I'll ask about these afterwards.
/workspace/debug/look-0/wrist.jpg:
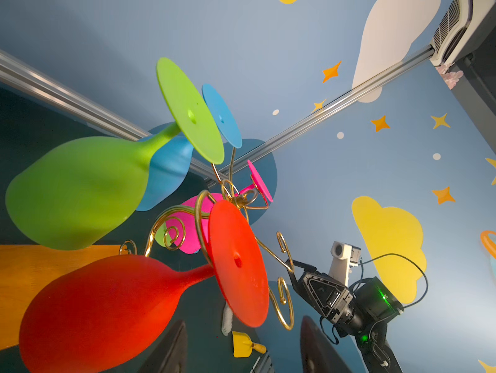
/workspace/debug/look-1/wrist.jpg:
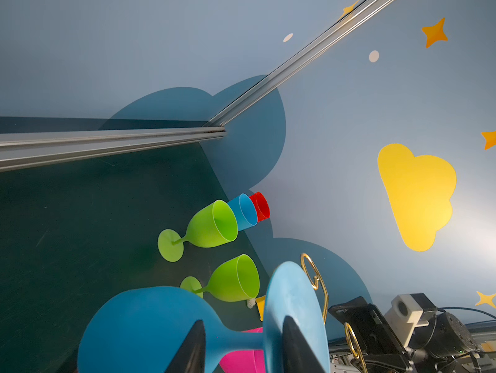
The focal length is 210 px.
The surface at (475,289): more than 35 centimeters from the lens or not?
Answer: Yes
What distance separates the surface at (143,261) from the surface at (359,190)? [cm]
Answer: 67.1 centimeters
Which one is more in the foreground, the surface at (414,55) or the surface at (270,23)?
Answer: The surface at (270,23)
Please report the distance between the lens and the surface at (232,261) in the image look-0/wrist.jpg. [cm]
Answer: 11.6 centimeters
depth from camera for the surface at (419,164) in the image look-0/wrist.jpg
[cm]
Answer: 72.5 centimeters
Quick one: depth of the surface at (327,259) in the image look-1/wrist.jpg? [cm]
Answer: 80.2 centimeters
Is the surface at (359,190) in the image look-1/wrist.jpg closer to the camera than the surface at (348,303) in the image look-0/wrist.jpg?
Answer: No
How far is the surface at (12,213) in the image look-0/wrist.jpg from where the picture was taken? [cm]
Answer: 15.6 centimeters
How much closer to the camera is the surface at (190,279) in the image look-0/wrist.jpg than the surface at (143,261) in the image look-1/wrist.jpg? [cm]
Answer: 25.9 centimeters
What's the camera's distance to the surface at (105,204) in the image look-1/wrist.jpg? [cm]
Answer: 37.7 centimeters
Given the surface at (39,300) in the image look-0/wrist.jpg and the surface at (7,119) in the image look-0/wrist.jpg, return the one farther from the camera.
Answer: The surface at (7,119) in the image look-0/wrist.jpg
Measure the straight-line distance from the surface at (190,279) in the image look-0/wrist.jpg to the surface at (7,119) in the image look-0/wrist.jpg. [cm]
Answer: 43.2 centimeters
